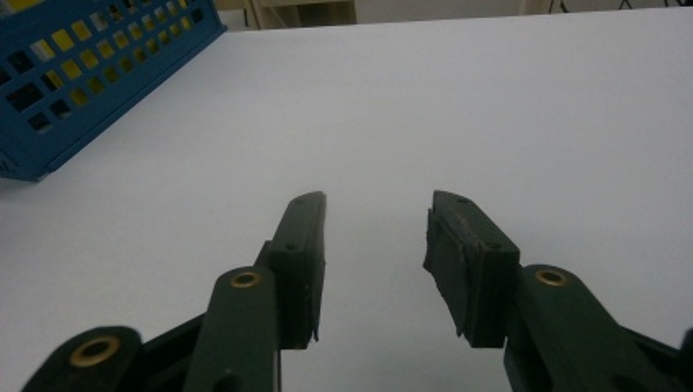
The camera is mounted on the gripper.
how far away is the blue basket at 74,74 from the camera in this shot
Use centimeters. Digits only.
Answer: 27.0
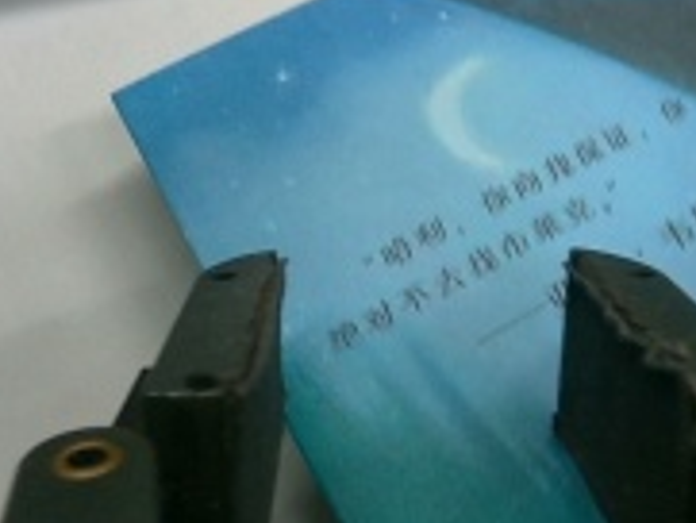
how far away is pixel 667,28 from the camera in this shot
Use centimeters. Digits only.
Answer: 13.3
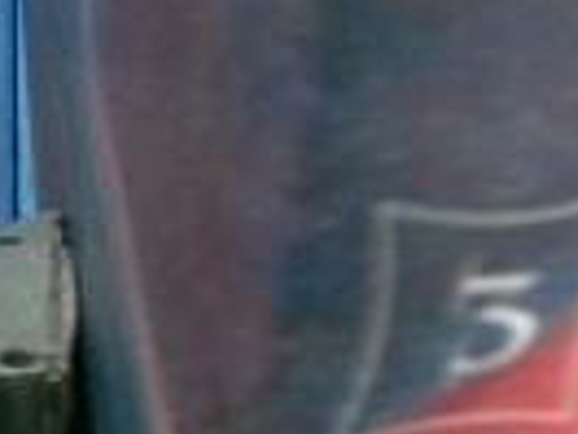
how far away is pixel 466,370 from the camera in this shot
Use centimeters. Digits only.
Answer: 5.1
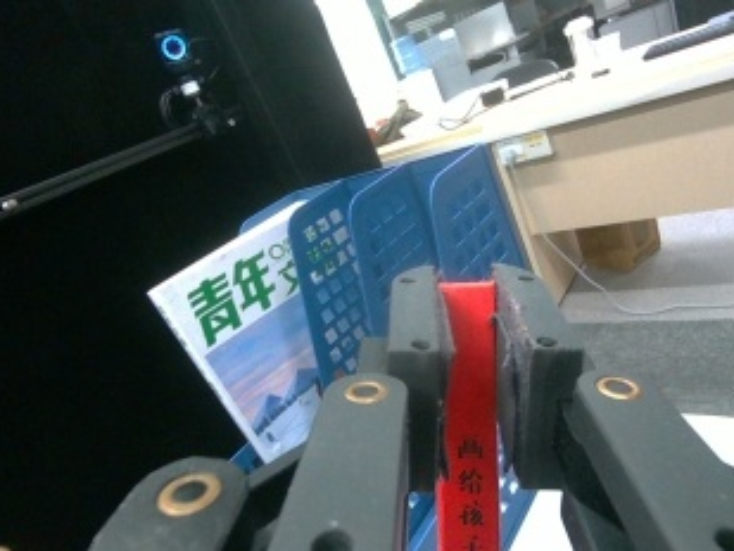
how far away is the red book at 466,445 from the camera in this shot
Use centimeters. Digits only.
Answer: 10.1
